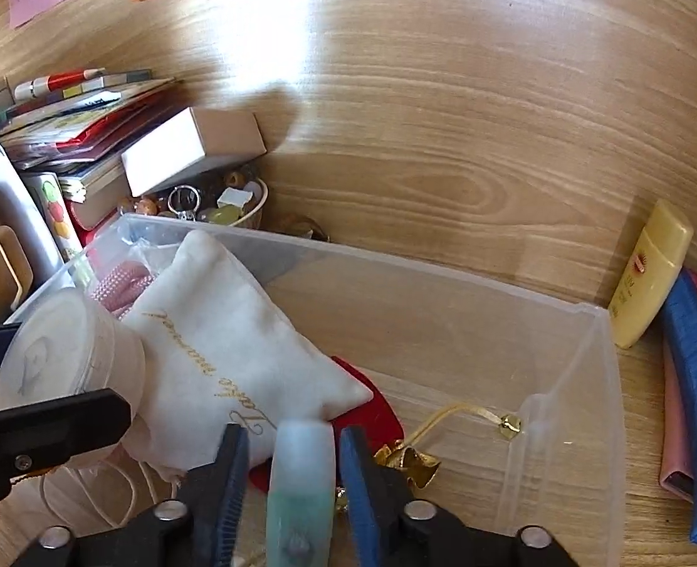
Q: Which one's further back, the surface at (129,71) or the surface at (541,505)? Reply in plain English.
A: It would be the surface at (129,71).
Q: Tell me the distance between the surface at (541,505) and the surface at (622,327). Answer in centimeters. Reply in plain English.
A: roughly 14.6cm
Q: Is the surface at (9,370) at a shallower depth than the surface at (10,98)?
A: yes
Q: Work out how far the surface at (566,556) is from the camera's viewpoint. Answer in centimeters. Reply in plain English.
A: About 5.5cm.
Q: what depth is the surface at (330,46) at
Answer in centimeters. Reply in plain English.
A: The camera is 21.9cm from the surface at (330,46).
